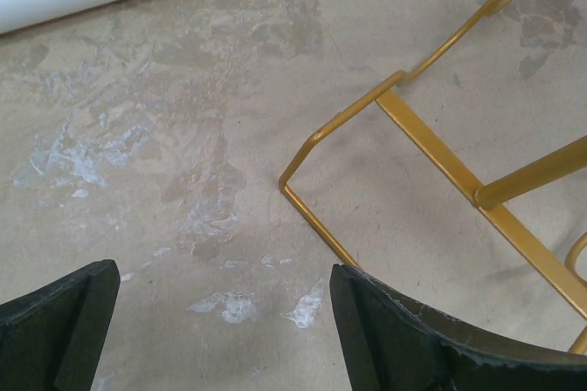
how far in front of the tool tip is the gold rack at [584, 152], along the approach
about 0.020 meters
How far should you strafe to line up with the gold rack?
0.127 meters right
